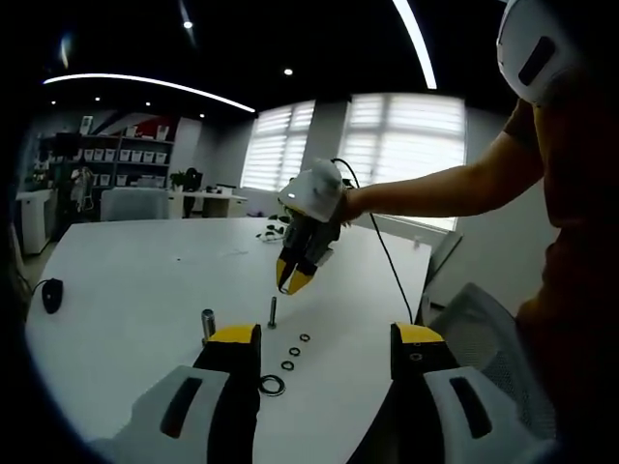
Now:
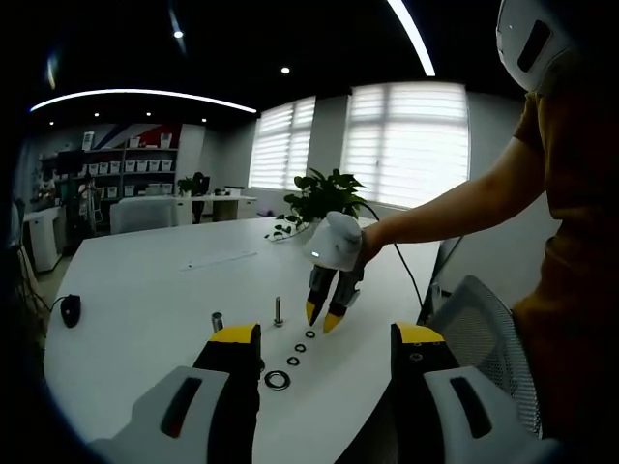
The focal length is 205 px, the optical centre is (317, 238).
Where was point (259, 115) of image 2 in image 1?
[257, 115]
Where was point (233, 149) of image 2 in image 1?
[228, 147]
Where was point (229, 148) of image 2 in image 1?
[224, 146]
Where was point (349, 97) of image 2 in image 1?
[349, 104]
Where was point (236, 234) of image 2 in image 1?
[227, 231]
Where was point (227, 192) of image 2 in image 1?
[219, 190]
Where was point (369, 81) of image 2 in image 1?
[370, 90]
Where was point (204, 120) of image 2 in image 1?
[202, 115]
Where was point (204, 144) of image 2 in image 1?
[200, 140]
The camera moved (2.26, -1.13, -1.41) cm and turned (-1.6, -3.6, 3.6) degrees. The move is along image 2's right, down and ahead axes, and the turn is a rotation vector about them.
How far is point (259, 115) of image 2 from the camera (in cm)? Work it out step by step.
In image 1: (257, 115)
Lens distortion: too large to triangulate
Depth by eye ≈ 374.5 cm
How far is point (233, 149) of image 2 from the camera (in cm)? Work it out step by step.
In image 1: (228, 147)
Lens distortion: too large to triangulate
Depth by eye ≈ 432.1 cm
